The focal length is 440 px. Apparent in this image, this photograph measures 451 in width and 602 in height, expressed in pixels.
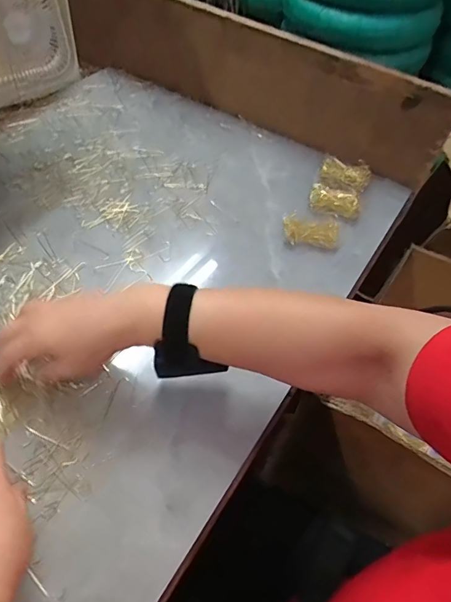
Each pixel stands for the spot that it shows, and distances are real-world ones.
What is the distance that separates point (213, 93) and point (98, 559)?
2.458 feet

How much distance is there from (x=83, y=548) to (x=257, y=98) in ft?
2.31

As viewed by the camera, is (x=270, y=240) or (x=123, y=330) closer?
(x=123, y=330)

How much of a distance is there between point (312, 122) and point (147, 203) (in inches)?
12.65

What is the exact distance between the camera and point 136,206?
0.60m

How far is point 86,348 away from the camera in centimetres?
36.6

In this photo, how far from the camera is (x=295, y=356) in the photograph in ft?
1.08

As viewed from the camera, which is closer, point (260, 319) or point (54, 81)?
point (260, 319)

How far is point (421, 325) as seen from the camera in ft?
1.03

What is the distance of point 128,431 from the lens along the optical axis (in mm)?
405

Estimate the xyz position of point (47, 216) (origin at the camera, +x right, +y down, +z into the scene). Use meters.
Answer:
(-0.235, -0.111, 0.586)

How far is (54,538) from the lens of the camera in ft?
1.14

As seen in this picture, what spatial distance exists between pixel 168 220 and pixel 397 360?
0.38 m

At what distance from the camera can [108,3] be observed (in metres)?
0.79

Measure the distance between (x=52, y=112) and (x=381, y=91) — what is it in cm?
52.0

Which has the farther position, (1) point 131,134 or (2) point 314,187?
(1) point 131,134

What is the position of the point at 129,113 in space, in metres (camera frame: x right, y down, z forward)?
(-0.166, -0.322, 0.774)

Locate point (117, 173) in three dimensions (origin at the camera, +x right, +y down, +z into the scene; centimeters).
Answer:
(-16.0, -18.8, 65.9)

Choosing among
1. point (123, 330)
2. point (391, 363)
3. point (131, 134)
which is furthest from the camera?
point (131, 134)

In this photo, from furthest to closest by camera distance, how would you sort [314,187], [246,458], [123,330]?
1. [314,187]
2. [246,458]
3. [123,330]

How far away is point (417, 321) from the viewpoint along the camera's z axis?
31.6 centimetres

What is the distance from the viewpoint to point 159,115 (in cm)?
77.4

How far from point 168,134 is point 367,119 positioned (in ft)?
1.02
